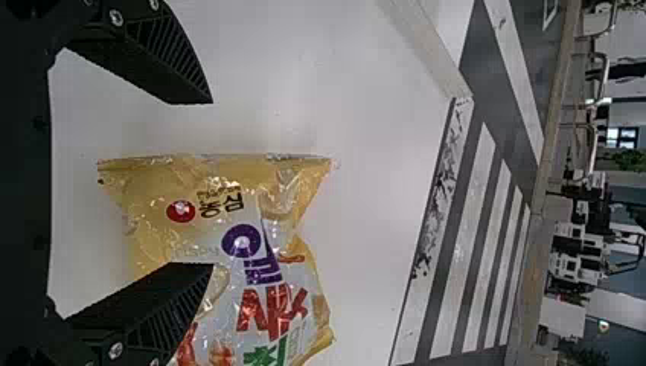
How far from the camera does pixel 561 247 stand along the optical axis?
772.6cm

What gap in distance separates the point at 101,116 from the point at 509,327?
648.4cm

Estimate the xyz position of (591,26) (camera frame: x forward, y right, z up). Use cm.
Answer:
(688.2, 552.7, 324.9)

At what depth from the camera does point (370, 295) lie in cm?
53.1

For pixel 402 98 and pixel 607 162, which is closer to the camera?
pixel 402 98

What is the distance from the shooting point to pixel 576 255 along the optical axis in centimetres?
747.6

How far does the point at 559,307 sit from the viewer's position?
277.72 inches

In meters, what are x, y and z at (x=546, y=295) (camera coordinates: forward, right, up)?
(7.412, 4.925, -2.565)

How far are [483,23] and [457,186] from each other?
1.503 meters

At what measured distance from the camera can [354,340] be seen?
1.670ft

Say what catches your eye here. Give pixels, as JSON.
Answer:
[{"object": "yellow bag", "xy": [252, 252]}]

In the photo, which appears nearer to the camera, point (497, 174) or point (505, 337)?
point (497, 174)

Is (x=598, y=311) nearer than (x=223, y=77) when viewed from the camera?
No

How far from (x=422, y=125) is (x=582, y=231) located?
353.46 inches

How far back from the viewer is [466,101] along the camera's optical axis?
112.32 inches

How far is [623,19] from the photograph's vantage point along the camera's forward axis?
30.063 feet

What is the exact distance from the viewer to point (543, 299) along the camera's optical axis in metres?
7.146

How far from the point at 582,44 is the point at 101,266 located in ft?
29.083
